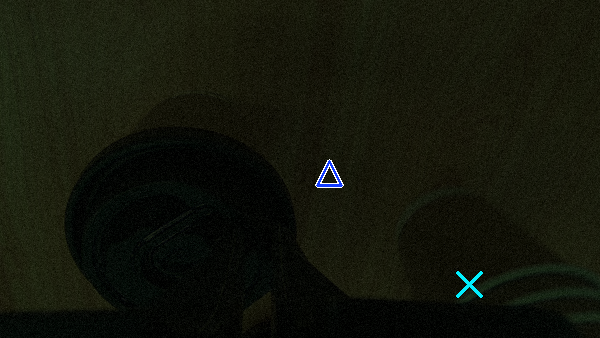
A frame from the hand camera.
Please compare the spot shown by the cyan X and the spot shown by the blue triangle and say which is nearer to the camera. The spot shown by the cyan X
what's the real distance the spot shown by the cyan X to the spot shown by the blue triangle 10.0 centimeters
